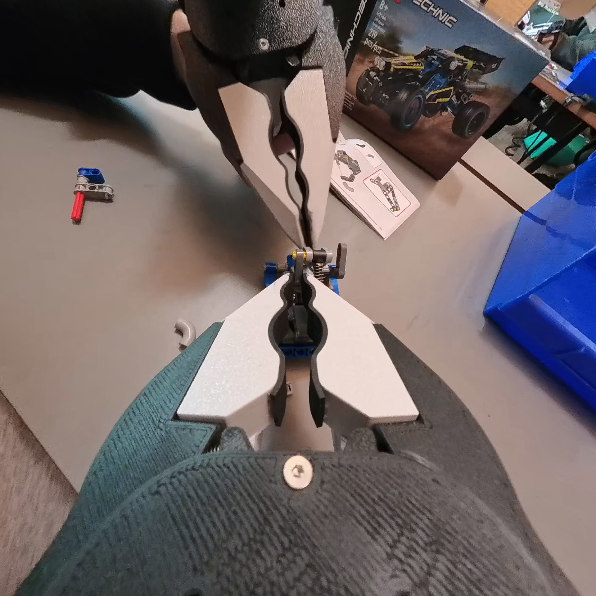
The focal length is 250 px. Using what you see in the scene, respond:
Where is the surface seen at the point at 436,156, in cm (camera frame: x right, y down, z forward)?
(19.2, -19.6, 34.6)

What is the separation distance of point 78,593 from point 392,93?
17.81 inches

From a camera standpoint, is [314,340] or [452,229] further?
[452,229]

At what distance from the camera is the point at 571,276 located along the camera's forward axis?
1.156 ft

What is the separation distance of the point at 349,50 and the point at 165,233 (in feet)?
1.129

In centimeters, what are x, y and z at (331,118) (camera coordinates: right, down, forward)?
(2.0, -10.8, 14.9)

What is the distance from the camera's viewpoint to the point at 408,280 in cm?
25.4

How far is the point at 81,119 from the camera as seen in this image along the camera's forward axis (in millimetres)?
218

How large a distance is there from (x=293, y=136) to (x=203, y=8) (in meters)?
0.074

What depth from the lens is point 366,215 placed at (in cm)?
27.5

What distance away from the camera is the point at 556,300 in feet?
1.031

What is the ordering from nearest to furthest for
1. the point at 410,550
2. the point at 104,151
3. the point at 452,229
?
the point at 410,550
the point at 104,151
the point at 452,229

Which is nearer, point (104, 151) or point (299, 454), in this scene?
point (299, 454)

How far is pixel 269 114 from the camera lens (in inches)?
5.72

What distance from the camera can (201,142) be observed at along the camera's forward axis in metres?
0.252

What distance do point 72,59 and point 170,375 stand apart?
0.280 metres

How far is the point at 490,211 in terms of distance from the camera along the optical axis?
1.236 feet
